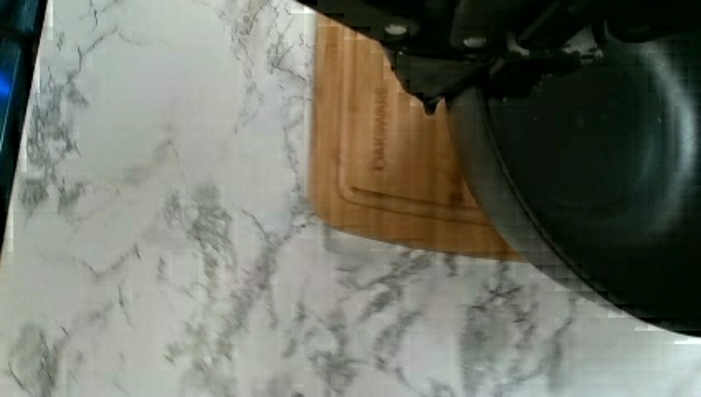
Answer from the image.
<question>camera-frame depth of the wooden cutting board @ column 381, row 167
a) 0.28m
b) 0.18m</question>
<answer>a)</answer>
